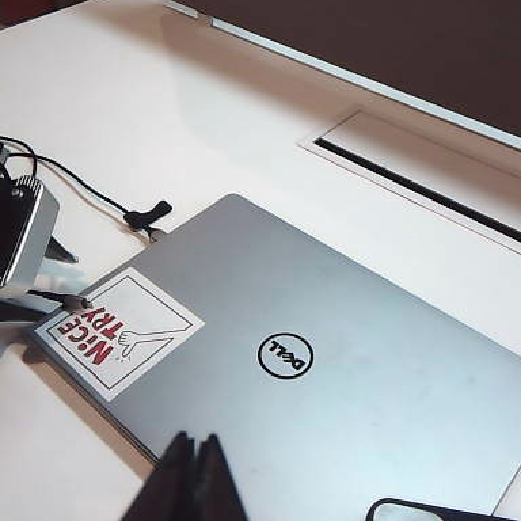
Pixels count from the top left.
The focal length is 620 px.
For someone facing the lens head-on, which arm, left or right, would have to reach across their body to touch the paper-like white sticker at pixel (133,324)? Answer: left
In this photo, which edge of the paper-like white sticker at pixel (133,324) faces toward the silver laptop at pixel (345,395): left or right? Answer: right
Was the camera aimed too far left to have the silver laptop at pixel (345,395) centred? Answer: yes
